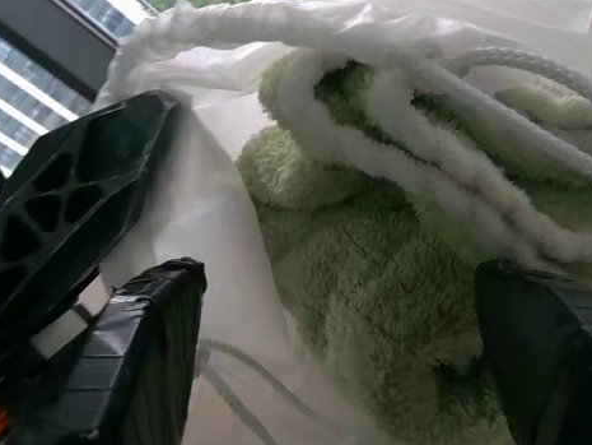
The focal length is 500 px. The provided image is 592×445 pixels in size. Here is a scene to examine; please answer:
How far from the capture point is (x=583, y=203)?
0.09 metres

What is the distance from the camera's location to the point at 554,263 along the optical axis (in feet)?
0.30

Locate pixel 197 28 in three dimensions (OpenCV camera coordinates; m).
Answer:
(-0.020, -0.039, 0.101)

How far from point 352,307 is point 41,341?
71 mm

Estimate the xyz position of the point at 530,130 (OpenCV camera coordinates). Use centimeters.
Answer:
(3.8, -1.5, 8.2)

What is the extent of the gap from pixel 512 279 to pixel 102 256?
7.9 cm

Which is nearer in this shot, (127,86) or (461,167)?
(461,167)

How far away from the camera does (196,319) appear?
0.303 ft

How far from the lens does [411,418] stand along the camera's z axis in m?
0.10

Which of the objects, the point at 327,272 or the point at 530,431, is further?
the point at 327,272

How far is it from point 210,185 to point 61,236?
3.3 centimetres

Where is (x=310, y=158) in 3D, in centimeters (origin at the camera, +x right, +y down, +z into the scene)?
(0.3, -1.3, 10.0)

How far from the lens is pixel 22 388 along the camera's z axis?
0.11 meters

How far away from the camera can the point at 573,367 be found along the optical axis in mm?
64

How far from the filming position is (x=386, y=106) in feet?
0.28

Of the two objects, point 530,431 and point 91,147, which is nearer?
point 530,431

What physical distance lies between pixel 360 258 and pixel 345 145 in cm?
2.4

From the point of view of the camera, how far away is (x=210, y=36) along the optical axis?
0.10 metres

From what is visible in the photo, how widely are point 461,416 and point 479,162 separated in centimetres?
5.0

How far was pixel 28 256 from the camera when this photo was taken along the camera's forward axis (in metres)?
0.10
